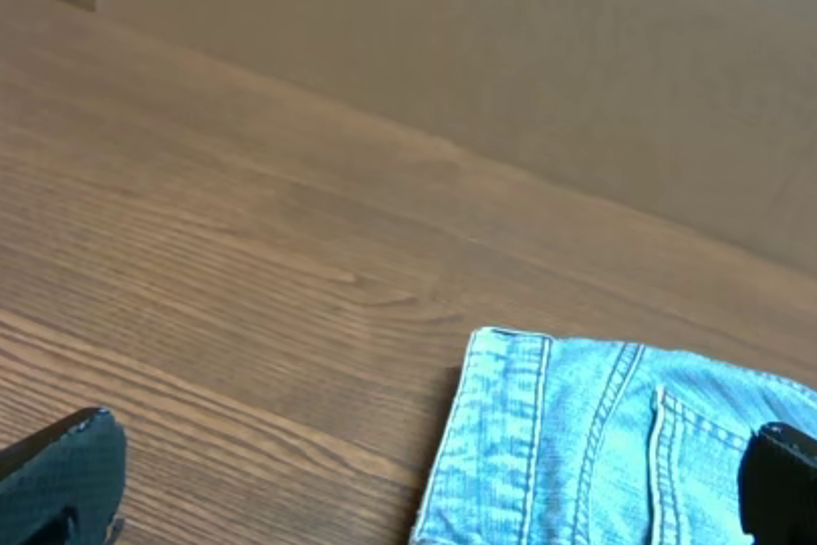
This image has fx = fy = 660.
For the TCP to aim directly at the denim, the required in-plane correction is 7.9 cm right and 14.6 cm down.
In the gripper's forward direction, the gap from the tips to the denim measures 11.1 cm.
